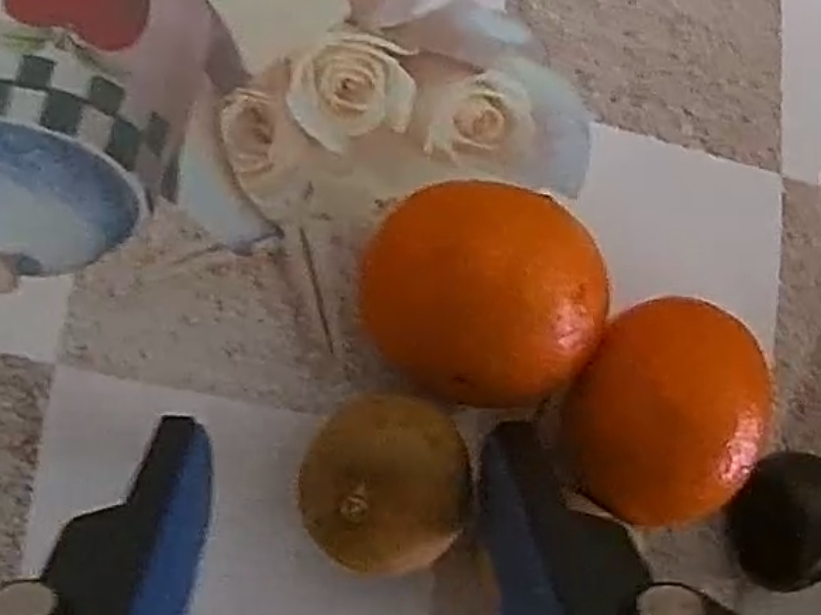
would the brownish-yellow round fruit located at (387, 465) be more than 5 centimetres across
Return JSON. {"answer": false}
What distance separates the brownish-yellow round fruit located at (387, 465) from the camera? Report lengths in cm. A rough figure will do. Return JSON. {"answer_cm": 11}
